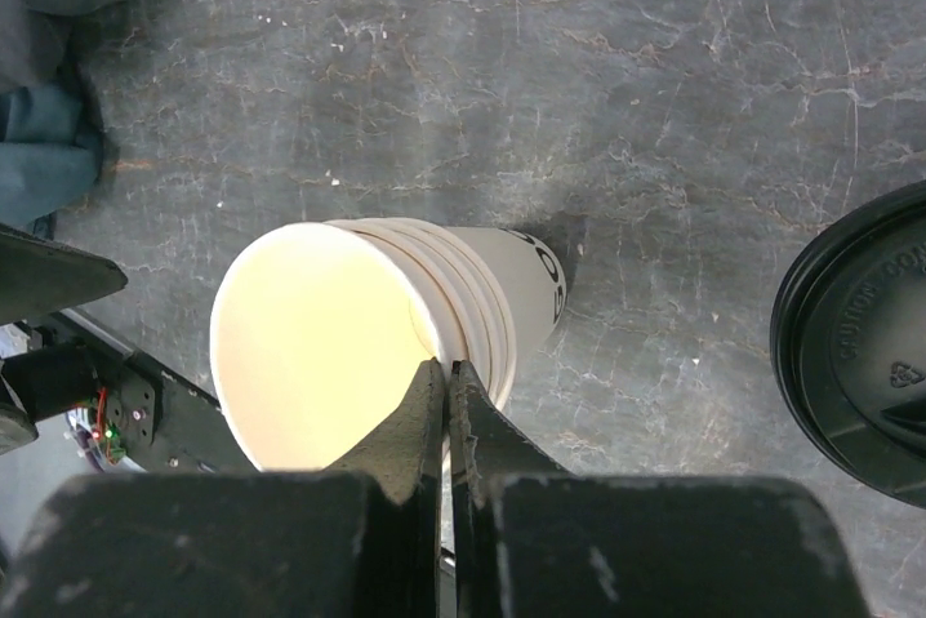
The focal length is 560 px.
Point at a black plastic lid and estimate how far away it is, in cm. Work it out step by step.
Location: (887, 315)
Edge pixels: (887, 195), (887, 494)
Size in the image = 494 − 195 = 299 px
True size ≈ 7.8 cm
Depth = focal length × true size ÷ size in the image = 560 × 7.8 ÷ 299 = 14.6 cm
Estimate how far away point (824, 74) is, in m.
0.227
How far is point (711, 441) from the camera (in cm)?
28.0
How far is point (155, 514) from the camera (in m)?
0.033
